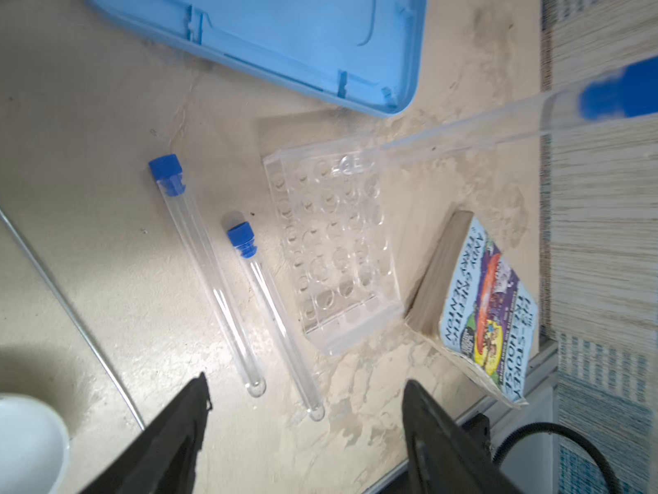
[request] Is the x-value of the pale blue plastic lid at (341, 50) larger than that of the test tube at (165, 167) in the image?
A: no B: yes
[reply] B
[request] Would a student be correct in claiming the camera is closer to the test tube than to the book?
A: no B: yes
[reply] B
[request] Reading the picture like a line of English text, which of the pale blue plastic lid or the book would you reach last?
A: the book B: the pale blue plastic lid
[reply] A
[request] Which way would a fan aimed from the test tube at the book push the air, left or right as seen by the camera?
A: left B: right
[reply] B
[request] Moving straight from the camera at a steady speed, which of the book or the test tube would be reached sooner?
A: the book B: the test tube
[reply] B
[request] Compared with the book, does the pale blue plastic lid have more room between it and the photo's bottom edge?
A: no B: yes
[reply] B
